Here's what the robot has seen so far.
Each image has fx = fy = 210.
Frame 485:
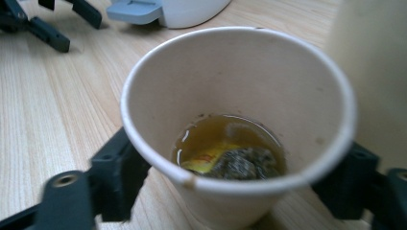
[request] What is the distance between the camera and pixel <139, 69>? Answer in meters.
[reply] 0.071 metres or so.
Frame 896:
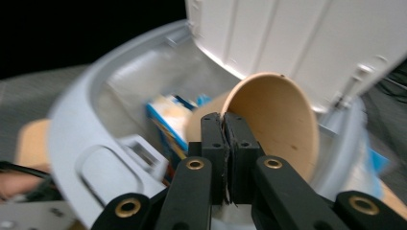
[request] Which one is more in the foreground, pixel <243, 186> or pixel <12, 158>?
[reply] pixel <243, 186>
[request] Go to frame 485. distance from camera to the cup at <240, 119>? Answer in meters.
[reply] 0.103 metres from the camera.
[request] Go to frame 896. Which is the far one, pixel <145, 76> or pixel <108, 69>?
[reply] The farther one is pixel <145, 76>.
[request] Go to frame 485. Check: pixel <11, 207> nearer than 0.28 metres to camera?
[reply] Yes.
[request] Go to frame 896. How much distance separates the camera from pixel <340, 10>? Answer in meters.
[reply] That's 0.124 metres.
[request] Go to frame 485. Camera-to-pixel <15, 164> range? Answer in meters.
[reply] That's 0.149 metres.
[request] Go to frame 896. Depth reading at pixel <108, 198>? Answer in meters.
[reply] Somewhere near 0.101 metres.
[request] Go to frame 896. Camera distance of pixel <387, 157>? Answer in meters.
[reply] Somewhere near 1.143 metres.
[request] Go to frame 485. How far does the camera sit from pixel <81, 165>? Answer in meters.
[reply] Approximately 0.145 metres.
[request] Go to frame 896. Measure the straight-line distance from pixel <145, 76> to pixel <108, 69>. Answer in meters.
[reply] 0.039 metres
